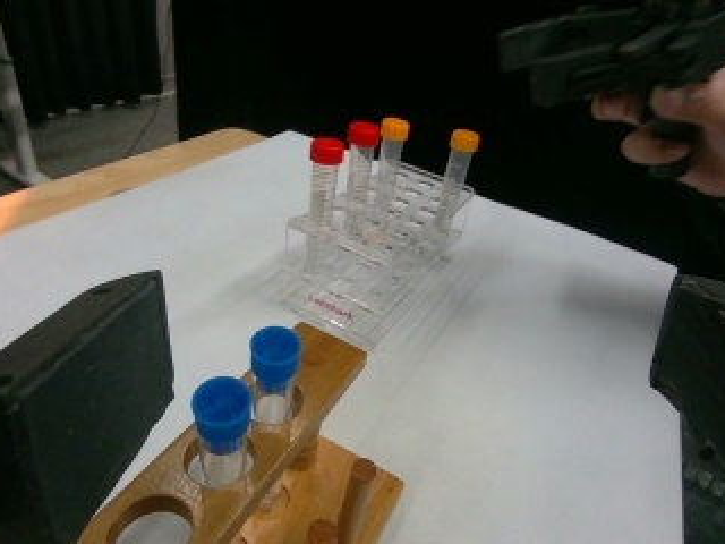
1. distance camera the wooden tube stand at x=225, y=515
14.7 cm
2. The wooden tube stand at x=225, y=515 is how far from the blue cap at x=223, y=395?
3.9 cm
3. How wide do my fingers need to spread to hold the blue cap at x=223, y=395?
1.5 cm
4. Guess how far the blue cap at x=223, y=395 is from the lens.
13.8 cm
